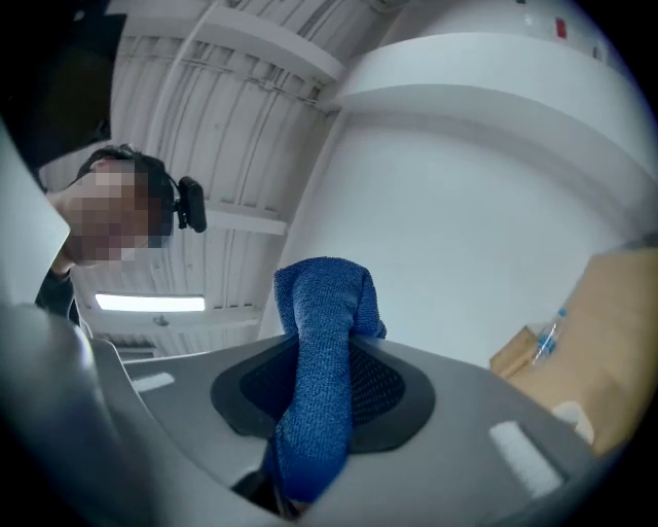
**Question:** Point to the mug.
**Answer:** not in this picture

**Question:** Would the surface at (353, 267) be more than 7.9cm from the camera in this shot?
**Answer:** yes

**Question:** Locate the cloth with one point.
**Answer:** (319, 360)

